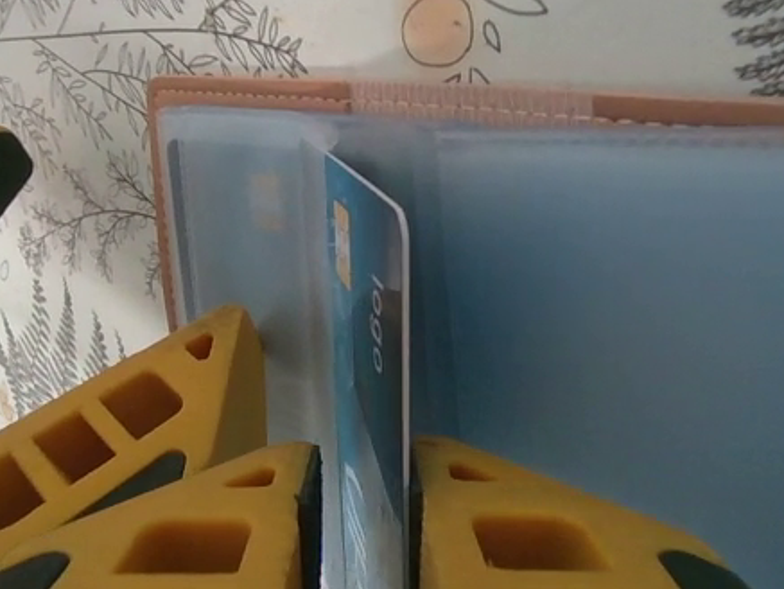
Which vertical image direction should the gripper follow to keep its distance from the blue card seen at (x=368, y=259)?
Answer: down
Using the card holder seen at (x=671, y=318) as the anchor, say whether the blue card seen at (x=368, y=259) is right or left of it in the image.
Answer: left
